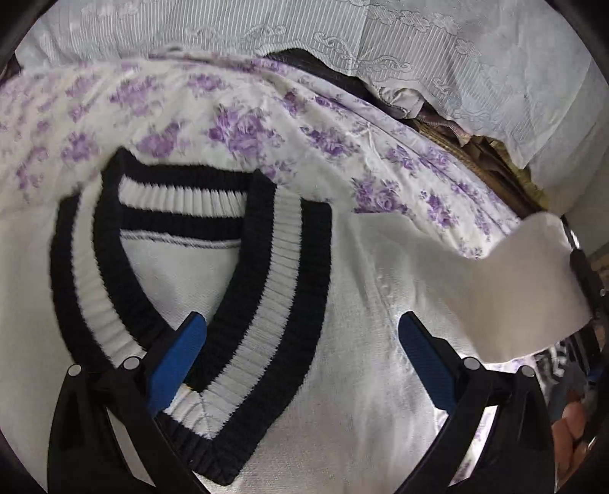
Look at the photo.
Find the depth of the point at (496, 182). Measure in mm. 422
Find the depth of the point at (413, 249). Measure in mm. 216
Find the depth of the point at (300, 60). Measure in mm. 310
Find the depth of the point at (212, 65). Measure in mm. 233
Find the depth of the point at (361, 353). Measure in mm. 150
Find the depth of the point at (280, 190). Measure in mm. 190
